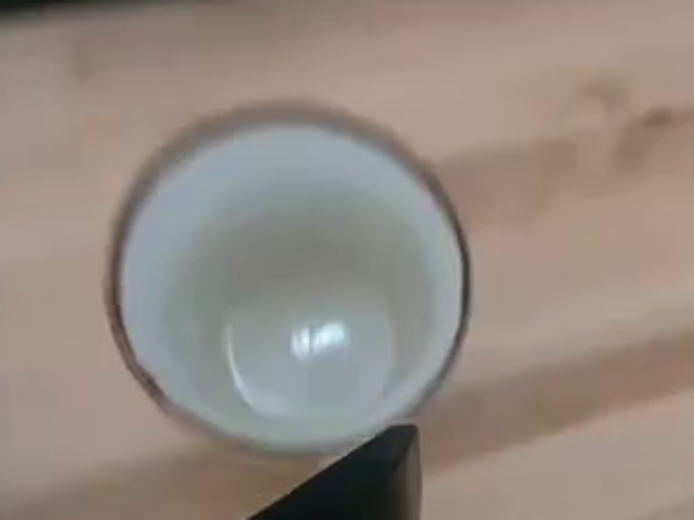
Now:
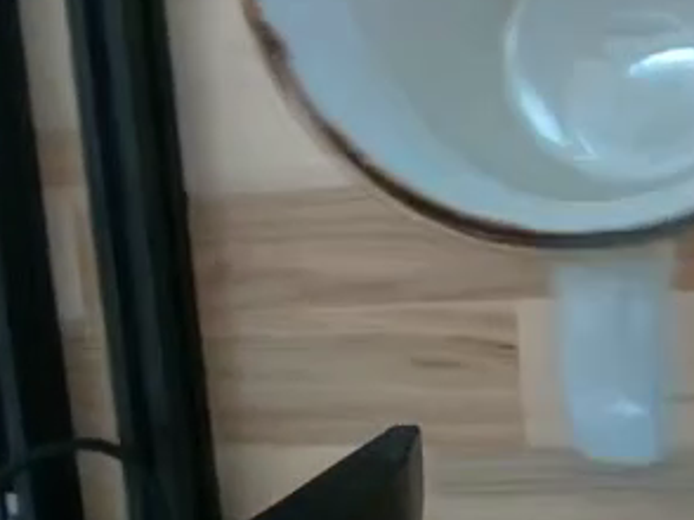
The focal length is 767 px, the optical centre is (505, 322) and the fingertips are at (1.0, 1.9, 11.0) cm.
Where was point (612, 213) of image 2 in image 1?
[323, 431]
